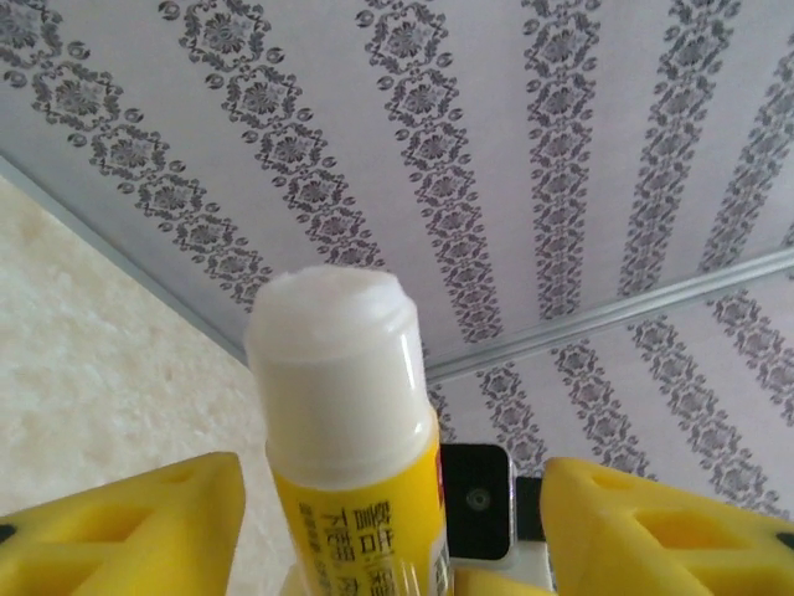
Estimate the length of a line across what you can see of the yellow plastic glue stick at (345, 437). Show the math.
Real size ≈ 2.5 cm
Opposite edges: (267, 452), (436, 421)
Apparent size = √((436 - 267)² + (452 - 421)²) = 172 px
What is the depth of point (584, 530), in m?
0.075
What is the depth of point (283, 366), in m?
0.062
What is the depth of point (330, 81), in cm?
42.8
